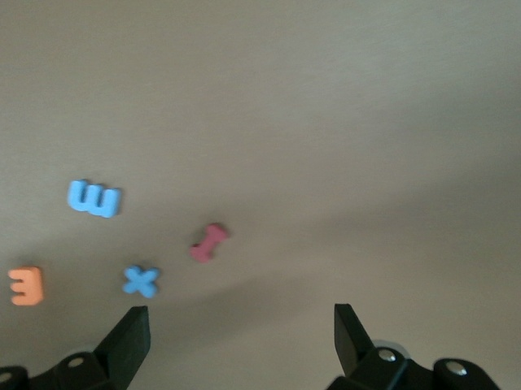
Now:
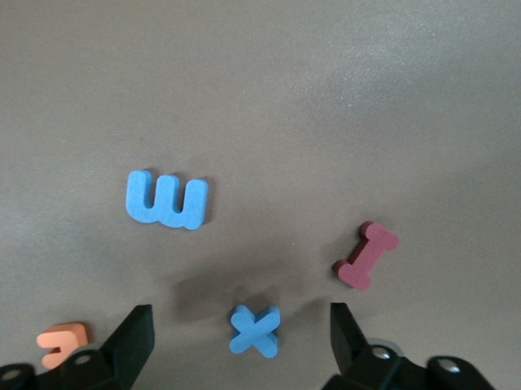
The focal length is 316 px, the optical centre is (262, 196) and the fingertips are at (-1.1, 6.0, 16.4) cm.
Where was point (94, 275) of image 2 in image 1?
[48, 238]
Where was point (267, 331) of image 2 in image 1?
[148, 281]
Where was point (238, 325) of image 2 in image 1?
[130, 276]
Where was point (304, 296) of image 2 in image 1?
[172, 264]
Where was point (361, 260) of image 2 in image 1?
[203, 245]
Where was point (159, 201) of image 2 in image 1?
[88, 199]
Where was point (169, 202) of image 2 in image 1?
[94, 201]
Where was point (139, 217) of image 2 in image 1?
[75, 207]
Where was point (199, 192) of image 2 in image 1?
[111, 196]
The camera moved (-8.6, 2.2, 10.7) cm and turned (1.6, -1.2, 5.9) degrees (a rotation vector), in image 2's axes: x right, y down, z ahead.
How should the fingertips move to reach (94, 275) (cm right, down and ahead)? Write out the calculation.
Match in image 1: (48, 238)
Lens distortion: small, but there's too little parallax to triangulate reliably
Estimated depth ≈ 16.1 cm
Right of the camera = (x - centre x) · depth / focal length = (94 - 262) · 16.1 / 316 = -8.6 cm
Down from the camera = (y - centre y) · depth / focal length = (275 - 196) · 16.1 / 316 = 4.0 cm
From the fingertips = (right, down, depth) - fingertips = (-8.6, 4.0, 16.1) - (-1.1, 6.0, 16.4) = (-7.5, -2.0, -0.3) cm
If I closed now, would that point be between the fingertips? no
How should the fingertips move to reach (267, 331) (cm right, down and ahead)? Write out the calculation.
Match in image 1: (148, 281)
Lens distortion: small
Corrected for the turn = (148, 281) rotated by (-1.6, 1.2, -5.9) degrees = (164, 301)
Shift in x = 164 - 267 = -103 px
Pixels from centre = 164 - 262 = -98 px
Depth = (focal length · move right - pixels from centre · move ahead) / shift = (316 · (-8.6) - (-98) · 10.7) / (-103) = (-2717.6 - (-1048.6)) / (-103) = -1669 / (-103) = 16.2 cm
Right of the camera = (x - centre x) · depth / focal length = (267 - 262) · 16.2 / 316 = 0.3 cm
Down from the camera = (y - centre y) · depth / focal length = (331 - 196) · 16.2 / 316 = 6.9 cm
From the fingertips = (right, down, depth) - fingertips = (0.3, 6.9, 16.2) - (-1.1, 6.0, 16.4) = (1.4, 0.9, -0.2) cm
If I closed now, would that point be between the fingertips? yes
